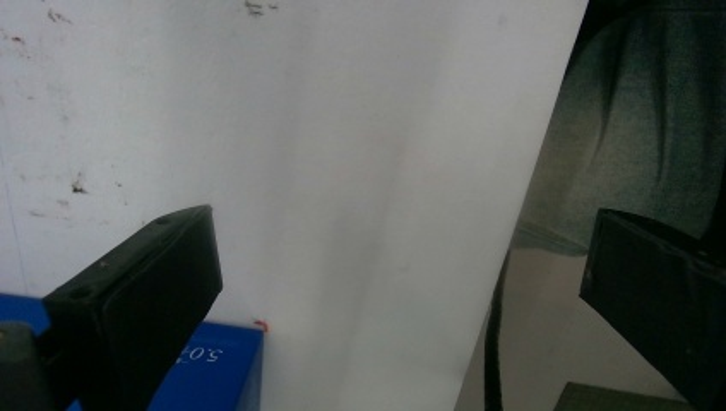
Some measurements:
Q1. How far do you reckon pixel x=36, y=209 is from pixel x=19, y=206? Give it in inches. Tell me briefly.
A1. Going straight from pixel x=36, y=209 to pixel x=19, y=206 covers 0.4 in.

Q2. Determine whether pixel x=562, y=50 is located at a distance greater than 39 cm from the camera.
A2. nope

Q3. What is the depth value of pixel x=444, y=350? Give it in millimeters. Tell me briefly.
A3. From where the picture was taken, pixel x=444, y=350 is about 253 mm away.

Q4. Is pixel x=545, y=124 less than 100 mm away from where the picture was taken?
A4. nope

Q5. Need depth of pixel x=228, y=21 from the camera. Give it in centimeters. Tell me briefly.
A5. Along the camera's viewing axis, pixel x=228, y=21 is 18.4 cm out.

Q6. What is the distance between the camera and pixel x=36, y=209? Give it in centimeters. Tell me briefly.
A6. From the lens, pixel x=36, y=209 is about 21.7 cm away.

